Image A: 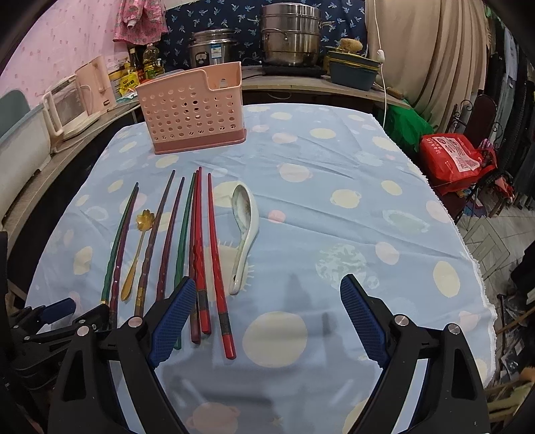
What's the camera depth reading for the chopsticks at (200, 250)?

Approximately 20.1 centimetres.

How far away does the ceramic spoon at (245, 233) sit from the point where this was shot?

Roughly 21.4 centimetres.

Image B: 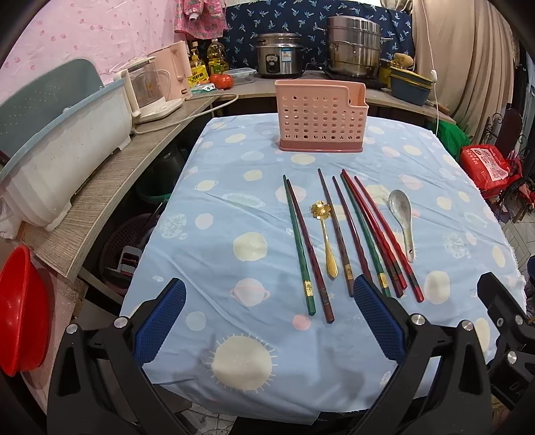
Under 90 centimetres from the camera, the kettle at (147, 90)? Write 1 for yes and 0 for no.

1

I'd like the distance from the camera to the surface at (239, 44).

Roughly 95.9 centimetres.

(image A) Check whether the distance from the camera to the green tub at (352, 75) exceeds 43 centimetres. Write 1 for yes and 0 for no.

1

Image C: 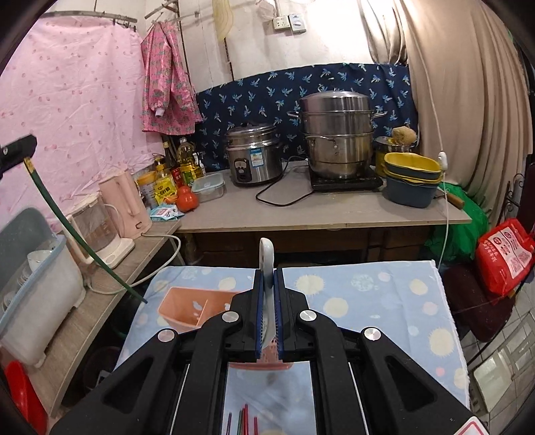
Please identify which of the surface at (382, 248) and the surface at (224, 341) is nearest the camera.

The surface at (224, 341) is in front.

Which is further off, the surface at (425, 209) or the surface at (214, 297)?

Looks like the surface at (425, 209).

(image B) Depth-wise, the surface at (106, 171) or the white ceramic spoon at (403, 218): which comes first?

The white ceramic spoon at (403, 218) is nearer.

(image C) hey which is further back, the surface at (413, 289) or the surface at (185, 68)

The surface at (185, 68) is the more distant one.

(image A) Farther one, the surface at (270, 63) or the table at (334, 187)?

The surface at (270, 63), by depth.

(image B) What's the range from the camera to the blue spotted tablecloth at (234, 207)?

Its depth is about 32.0 centimetres.

